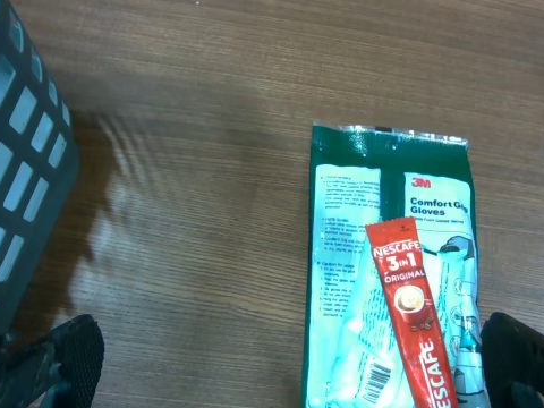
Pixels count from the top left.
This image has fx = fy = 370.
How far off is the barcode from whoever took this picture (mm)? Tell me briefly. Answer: It's 221 mm away.
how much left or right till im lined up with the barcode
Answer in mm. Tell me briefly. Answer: About 52 mm to the right, I think.
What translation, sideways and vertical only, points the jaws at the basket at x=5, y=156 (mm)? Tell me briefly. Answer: That's 144 mm to the left and 14 mm up.
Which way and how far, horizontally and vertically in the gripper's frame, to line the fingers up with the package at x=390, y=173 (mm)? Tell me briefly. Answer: It's 76 mm to the right and 35 mm down.
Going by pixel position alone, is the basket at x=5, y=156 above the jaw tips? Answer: Yes.
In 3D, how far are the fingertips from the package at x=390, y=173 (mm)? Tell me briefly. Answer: About 220 mm straight-line.
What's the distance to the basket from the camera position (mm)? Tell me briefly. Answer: Roughly 181 mm from the viewpoint.
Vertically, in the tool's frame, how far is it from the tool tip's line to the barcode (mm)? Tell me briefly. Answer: Go 116 mm down.
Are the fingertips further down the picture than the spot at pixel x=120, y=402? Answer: No.
